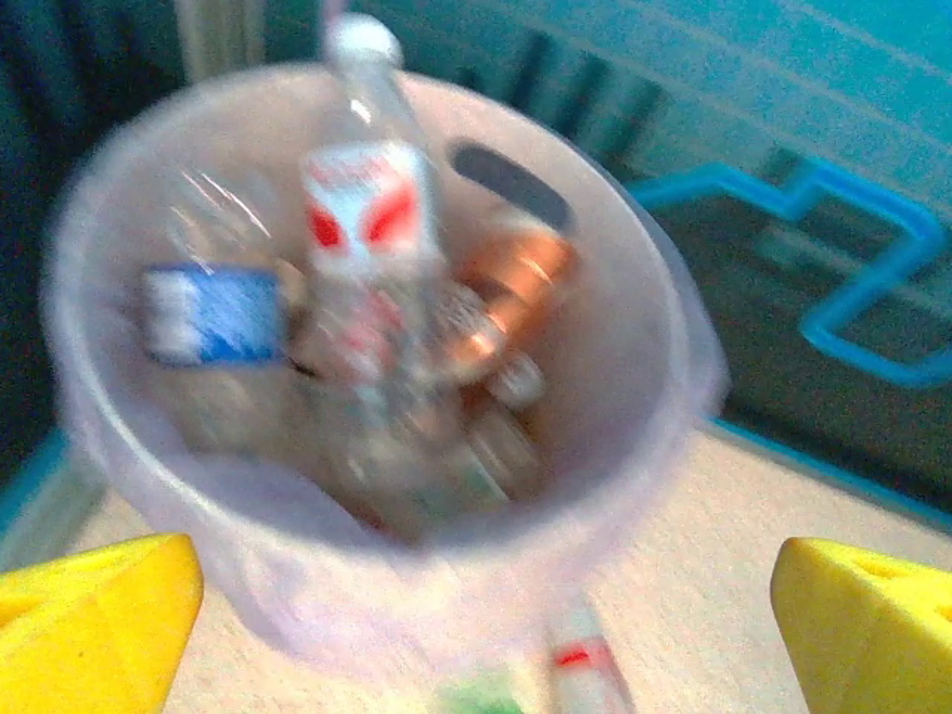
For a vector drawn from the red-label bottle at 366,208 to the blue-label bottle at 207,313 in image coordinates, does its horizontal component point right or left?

Left

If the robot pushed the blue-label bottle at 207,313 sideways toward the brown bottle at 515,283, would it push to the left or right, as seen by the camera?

Right

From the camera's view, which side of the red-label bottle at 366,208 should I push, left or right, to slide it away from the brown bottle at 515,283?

Right

